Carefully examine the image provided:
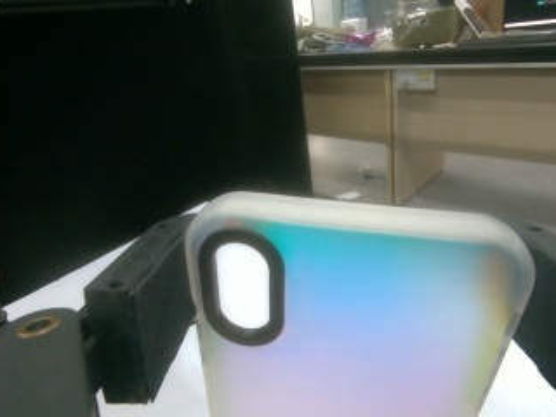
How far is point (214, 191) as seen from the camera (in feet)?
5.24

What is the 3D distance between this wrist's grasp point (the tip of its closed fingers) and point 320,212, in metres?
0.04

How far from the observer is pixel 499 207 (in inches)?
68.58

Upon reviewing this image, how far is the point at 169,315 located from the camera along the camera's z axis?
0.08 meters

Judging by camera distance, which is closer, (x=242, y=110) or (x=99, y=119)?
(x=99, y=119)

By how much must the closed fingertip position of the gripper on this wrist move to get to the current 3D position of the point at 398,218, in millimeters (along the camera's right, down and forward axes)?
(6, -5, -38)

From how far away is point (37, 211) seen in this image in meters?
1.13

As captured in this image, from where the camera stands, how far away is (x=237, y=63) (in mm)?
1496

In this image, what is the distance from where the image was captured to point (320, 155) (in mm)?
2755

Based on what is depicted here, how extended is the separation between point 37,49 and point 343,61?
0.87 m

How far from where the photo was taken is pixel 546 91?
127.6 cm

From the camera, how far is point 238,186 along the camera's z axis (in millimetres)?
1694

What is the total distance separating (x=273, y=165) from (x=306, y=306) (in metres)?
1.60

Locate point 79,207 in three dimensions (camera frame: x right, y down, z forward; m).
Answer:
(-0.608, -0.003, 1.207)

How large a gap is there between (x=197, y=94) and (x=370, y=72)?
77.6 cm

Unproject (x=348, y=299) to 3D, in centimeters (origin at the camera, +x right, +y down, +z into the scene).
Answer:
(1.5, 1.9, 7.9)

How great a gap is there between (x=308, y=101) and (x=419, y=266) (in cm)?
199.4

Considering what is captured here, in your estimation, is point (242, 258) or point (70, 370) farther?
point (242, 258)

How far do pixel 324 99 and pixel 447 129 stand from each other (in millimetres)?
633

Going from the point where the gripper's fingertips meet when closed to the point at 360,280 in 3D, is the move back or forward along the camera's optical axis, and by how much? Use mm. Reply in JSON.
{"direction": "back", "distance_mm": 34}

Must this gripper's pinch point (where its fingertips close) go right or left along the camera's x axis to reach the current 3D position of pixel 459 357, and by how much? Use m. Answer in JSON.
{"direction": "right", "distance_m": 0.023}

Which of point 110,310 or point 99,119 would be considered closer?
point 110,310

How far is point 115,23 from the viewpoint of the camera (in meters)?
1.20

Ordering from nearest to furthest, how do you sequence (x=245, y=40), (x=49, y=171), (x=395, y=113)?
(x=49, y=171) < (x=245, y=40) < (x=395, y=113)

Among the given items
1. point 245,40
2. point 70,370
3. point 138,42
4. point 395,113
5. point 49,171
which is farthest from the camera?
point 395,113

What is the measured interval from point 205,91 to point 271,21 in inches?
14.02

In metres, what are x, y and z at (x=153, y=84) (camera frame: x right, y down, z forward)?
(-0.420, -0.425, 1.323)
